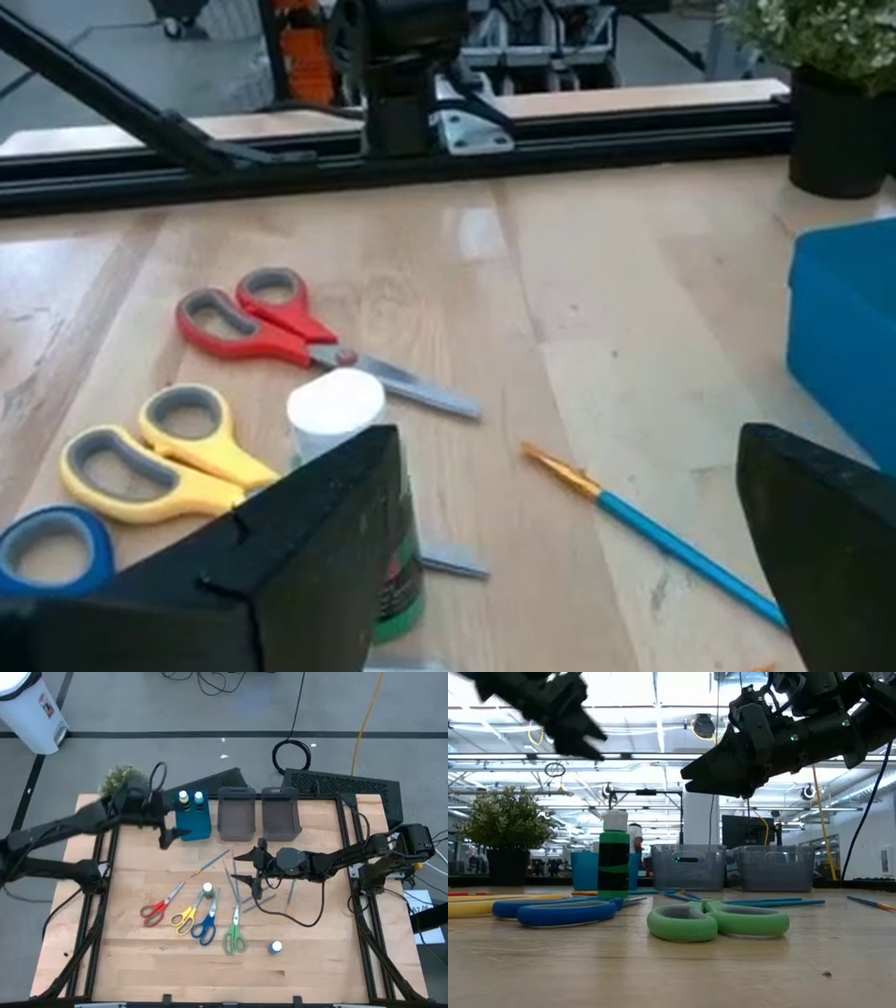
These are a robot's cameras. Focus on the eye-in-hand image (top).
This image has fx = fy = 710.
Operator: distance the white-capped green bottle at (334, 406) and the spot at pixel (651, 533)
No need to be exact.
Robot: approximately 14 cm
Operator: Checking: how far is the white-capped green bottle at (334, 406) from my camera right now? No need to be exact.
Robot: approximately 20 cm
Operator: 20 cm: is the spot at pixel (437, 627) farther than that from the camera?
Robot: yep
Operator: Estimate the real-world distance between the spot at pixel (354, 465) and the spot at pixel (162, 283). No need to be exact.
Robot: approximately 40 cm
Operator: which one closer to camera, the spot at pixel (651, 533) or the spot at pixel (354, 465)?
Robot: the spot at pixel (354, 465)
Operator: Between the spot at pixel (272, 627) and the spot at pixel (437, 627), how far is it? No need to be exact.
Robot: approximately 20 cm
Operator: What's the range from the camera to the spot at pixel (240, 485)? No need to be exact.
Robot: approximately 30 cm
